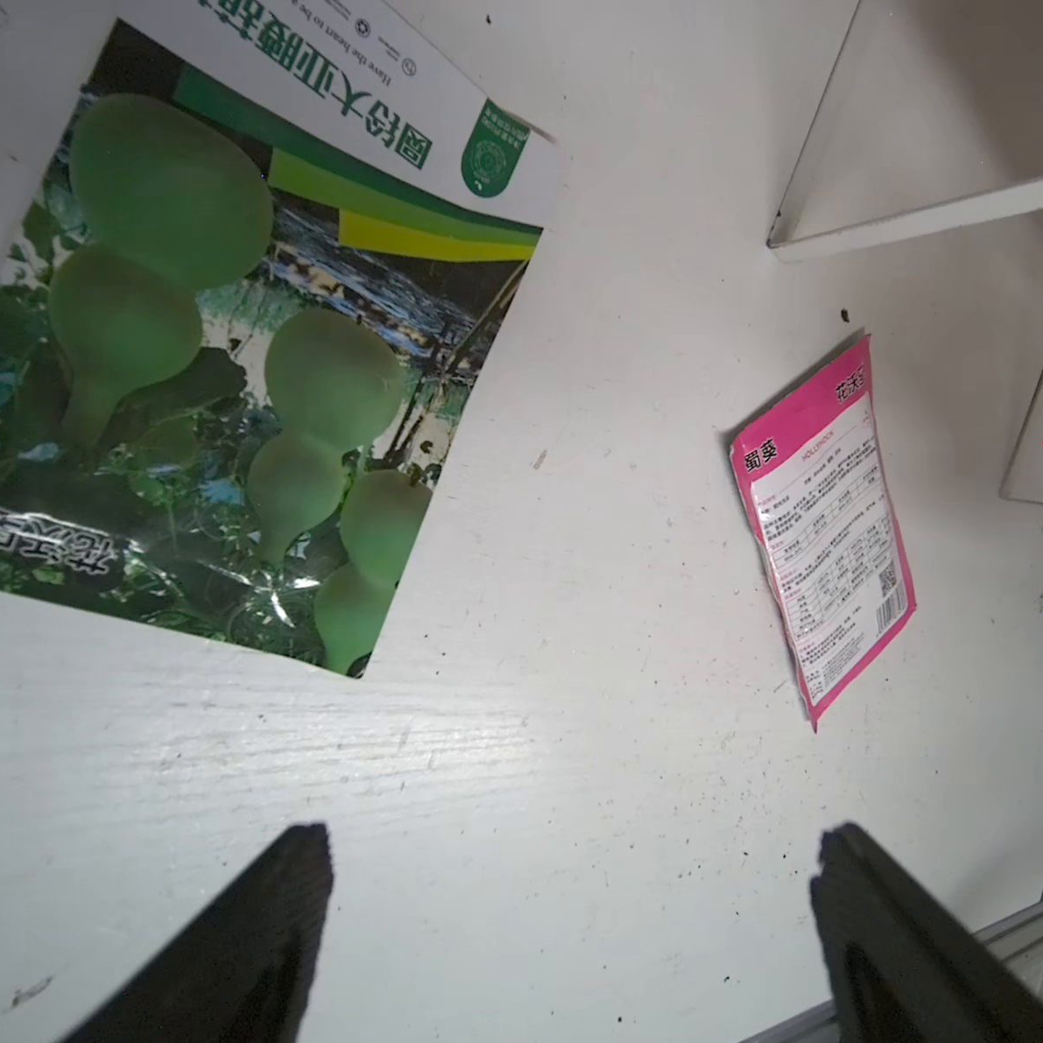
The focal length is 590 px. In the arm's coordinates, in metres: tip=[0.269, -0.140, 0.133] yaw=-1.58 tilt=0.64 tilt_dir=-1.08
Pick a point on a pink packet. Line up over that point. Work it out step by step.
Pink packet: pixel (803, 457)
Spot straight below the gripper: (376, 623)
Offset right in the picture ≈ 0.211 m
Offset up in the picture ≈ 0.040 m
Picture right, in the arm's axes = (cos(yaw), sin(yaw)) = (cos(-1.58), sin(-1.58)) = (-0.009, -1.000)
Picture up, in the arm's axes = (-sin(yaw), cos(yaw)) = (1.000, -0.009)
Move = offset right · picture right + offset up · picture up = 0.211 · (-0.009, -1.000) + 0.040 · (1.000, -0.009) = (0.038, -0.211) m
New position = tip + move = (0.269, -0.140) + (0.038, -0.211) = (0.307, -0.351) m
Length of the move = √(0.038² + (-0.211)²) = 0.214 m
Lined up before moving (within 0.02 m)? 0.214 ≥ 0.02, so no
